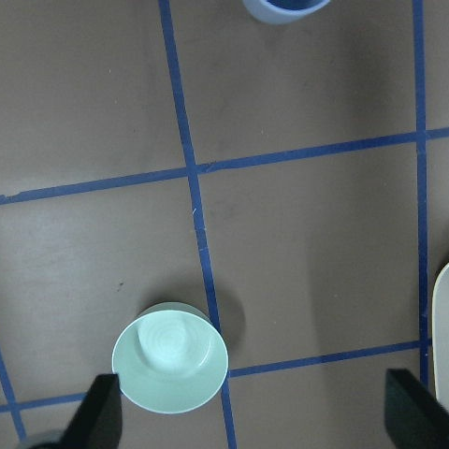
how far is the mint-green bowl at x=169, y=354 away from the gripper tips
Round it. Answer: The gap between the jaw tips and the mint-green bowl at x=169, y=354 is about 14 in.
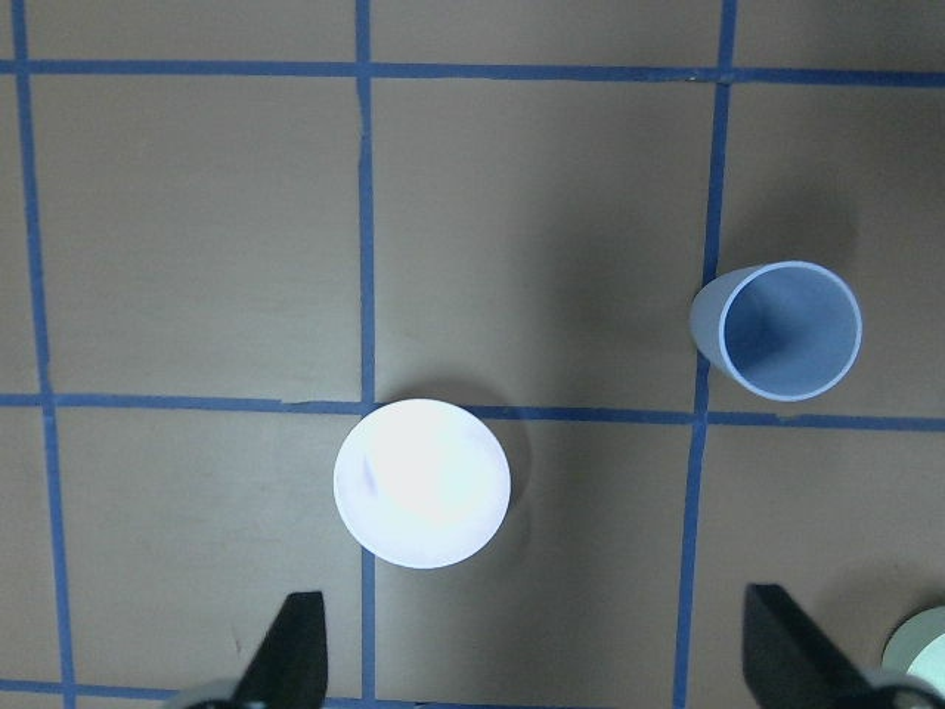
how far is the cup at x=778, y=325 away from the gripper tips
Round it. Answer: The gap between the jaw tips and the cup at x=778, y=325 is about 15 in.
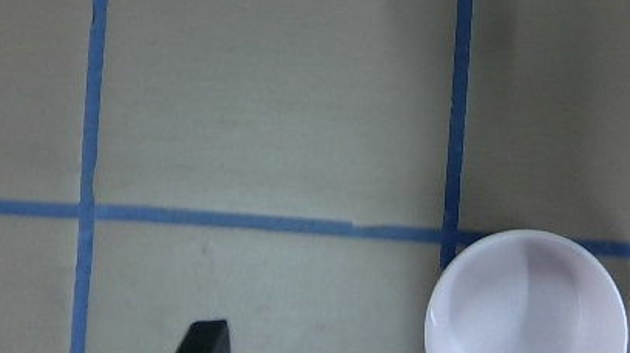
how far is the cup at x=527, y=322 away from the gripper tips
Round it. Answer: The gap between the jaw tips and the cup at x=527, y=322 is about 13 in.
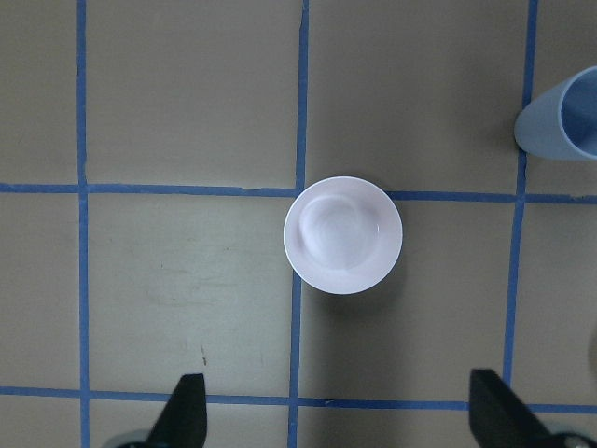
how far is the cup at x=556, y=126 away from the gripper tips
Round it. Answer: The gap between the jaw tips and the cup at x=556, y=126 is about 13 in.
